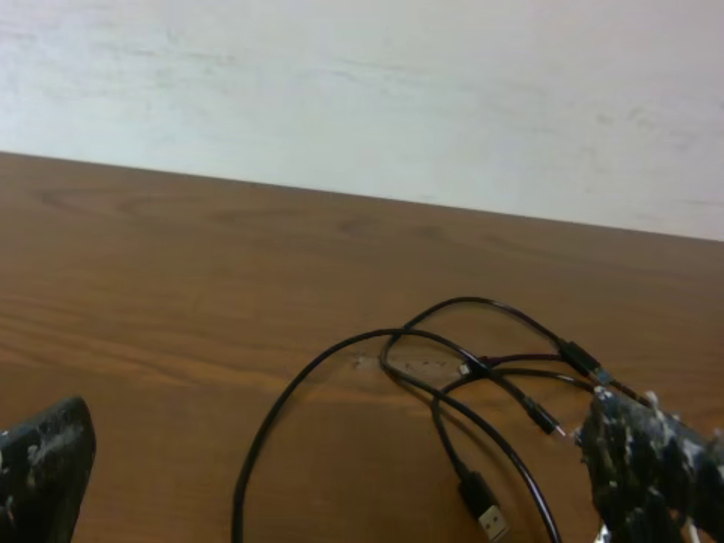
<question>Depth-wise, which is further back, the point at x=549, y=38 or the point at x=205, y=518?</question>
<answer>the point at x=549, y=38</answer>
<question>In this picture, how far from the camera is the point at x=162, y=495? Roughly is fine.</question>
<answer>around 0.25 metres</answer>
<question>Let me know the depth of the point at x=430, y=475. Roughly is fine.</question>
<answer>around 0.28 metres</answer>
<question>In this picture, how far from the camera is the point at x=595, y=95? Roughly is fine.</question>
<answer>around 0.54 metres</answer>
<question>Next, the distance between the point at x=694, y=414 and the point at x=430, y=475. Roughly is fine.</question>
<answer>around 0.21 metres</answer>
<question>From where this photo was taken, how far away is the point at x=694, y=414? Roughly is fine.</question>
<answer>around 0.36 metres</answer>
